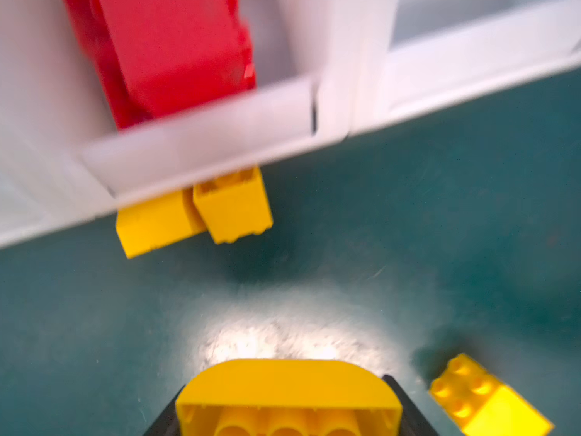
For this image, determine the depth of the spot at column 535, row 36.
Answer:
roughly 11.2 cm
What's the as-the-crow-flies distance from the yellow arched brick at column 289, row 390 to the spot at column 126, row 394?
Answer:
roughly 14.0 cm
what is distance between the spot at column 68, row 414 and the spot at column 434, row 12
Answer:
roughly 29.9 cm
need distance the spot at column 535, row 36 to the spot at column 45, row 367
Answer:
roughly 28.3 cm
Estimate the camera's range to the yellow arched brick at column 289, row 390.
Answer:
roughly 6.5 cm
Is the separation between the spot at column 523, row 312 and the camera under 7 cm? Return a boolean.
Answer:
false
What's the distance from my viewpoint to the spot at column 45, row 367?
Answer:
roughly 14.1 cm
